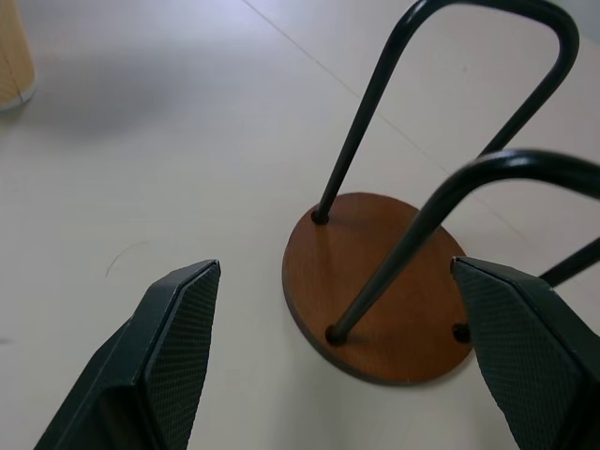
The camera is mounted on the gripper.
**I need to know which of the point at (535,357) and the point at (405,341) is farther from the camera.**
The point at (405,341).

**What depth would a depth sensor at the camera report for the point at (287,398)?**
16.2 cm.

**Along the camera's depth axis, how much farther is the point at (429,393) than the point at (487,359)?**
8.6 cm.

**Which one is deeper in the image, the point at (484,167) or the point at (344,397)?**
The point at (344,397).

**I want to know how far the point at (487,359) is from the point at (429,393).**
10.0 cm.

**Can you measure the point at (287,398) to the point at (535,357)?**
11.7 cm.

